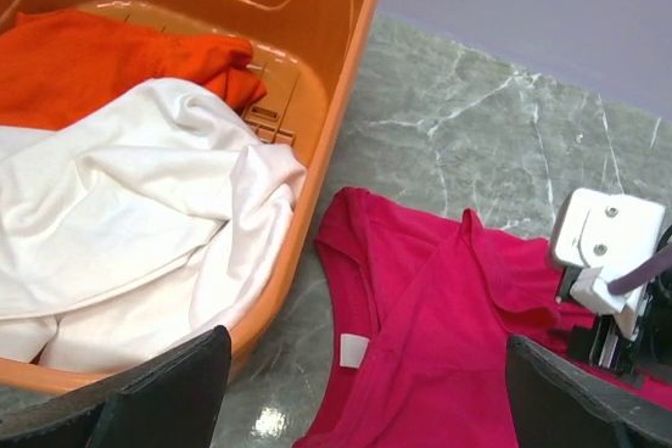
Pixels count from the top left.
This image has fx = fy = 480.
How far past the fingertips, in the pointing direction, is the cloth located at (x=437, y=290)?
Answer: 18.3 cm.
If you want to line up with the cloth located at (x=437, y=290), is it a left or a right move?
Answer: Right.
